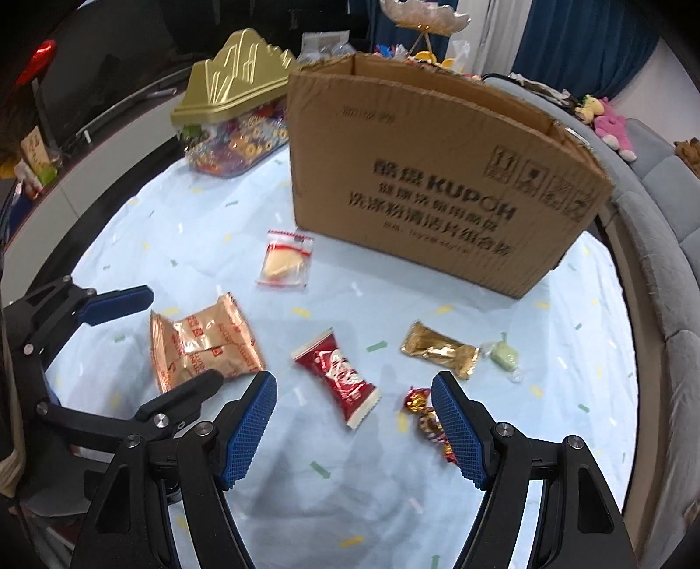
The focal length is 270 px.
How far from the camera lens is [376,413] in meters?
0.172

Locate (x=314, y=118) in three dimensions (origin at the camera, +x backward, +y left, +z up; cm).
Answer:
(-14.8, 2.6, 12.1)

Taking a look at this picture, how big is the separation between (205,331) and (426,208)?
0.580 feet

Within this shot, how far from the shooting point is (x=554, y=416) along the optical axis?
0.171 meters

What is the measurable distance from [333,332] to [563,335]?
9.05 inches

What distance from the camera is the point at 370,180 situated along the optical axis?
18.0 centimetres

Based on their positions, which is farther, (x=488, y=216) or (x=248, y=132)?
(x=248, y=132)

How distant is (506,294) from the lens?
9.08 inches

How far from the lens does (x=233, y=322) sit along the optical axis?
184 millimetres

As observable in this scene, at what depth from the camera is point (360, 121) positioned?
5.61 inches

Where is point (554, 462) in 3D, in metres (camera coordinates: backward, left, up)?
(-0.060, -0.067, -0.054)

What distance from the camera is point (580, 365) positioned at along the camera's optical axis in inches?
7.73

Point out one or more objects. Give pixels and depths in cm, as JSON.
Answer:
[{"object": "red candy packet", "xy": [337, 372], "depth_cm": 16.8}]

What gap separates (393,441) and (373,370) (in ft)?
0.173

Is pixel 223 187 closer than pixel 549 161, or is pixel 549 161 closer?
pixel 549 161

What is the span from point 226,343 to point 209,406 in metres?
0.050

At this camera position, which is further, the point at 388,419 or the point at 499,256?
the point at 499,256

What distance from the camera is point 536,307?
228 mm
